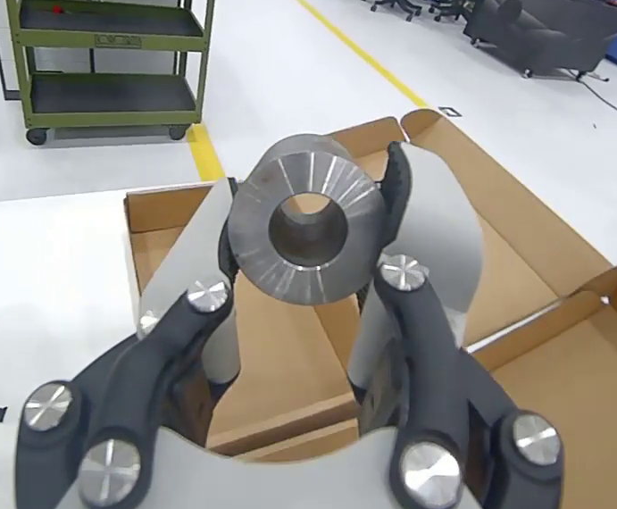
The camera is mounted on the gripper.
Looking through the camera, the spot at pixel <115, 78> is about 1.609 m away.
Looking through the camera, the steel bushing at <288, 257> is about 0.112 m away.
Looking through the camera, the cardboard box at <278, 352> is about 0.501 m away.
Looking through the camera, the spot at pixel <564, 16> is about 2.455 m away.
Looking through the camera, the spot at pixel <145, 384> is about 0.074 m away.
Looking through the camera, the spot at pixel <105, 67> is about 1.596 m away.
